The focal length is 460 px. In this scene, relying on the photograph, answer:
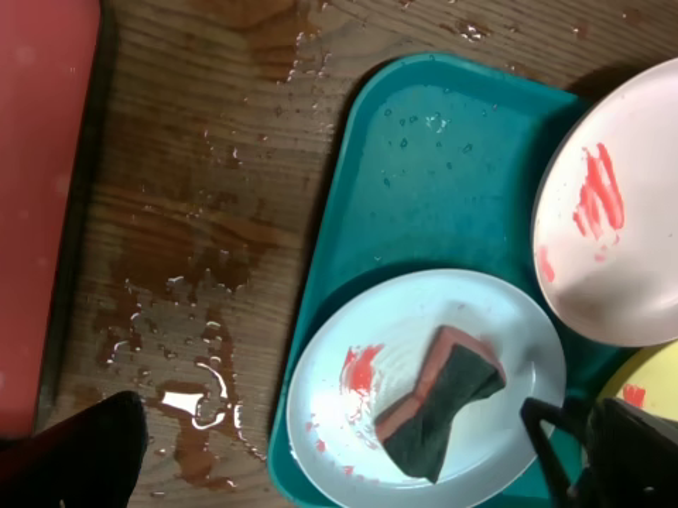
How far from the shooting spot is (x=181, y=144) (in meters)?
0.256

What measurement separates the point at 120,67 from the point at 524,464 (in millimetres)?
357

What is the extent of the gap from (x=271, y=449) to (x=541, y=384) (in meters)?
0.190

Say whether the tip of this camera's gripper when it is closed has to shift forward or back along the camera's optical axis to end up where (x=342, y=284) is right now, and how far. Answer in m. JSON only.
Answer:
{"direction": "forward", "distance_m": 0.190}

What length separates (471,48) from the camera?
0.260 metres

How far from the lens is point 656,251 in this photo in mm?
299

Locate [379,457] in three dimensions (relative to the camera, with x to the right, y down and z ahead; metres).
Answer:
(0.029, 0.144, 0.321)

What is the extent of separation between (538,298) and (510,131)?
0.114 m

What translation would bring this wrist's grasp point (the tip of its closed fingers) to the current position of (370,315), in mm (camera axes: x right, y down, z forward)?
(15, 5, 193)

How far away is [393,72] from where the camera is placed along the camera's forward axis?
0.807ft

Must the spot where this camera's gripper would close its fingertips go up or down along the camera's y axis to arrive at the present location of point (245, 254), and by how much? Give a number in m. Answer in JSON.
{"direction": "up", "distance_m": 0.034}

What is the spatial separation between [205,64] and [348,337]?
17.7cm

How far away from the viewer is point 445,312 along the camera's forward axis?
0.296 m

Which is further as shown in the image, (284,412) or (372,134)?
(284,412)

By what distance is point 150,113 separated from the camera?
0.822ft

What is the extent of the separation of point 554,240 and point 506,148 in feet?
0.217

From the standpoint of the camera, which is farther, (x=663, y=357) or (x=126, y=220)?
(x=663, y=357)

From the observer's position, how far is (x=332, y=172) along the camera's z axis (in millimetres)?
270

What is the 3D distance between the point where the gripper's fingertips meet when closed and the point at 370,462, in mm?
253

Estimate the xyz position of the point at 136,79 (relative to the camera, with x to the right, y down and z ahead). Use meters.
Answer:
(-0.105, -0.091, 0.245)

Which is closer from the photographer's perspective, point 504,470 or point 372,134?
point 372,134

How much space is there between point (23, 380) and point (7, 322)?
0.036 m

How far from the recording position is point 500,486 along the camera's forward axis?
1.057 feet

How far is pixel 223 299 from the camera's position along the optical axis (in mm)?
283

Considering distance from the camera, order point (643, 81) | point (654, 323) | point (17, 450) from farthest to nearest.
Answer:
point (654, 323) → point (643, 81) → point (17, 450)

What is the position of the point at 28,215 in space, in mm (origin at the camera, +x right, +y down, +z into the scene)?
(-163, -21, 251)

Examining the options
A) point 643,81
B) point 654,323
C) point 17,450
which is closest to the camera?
point 17,450
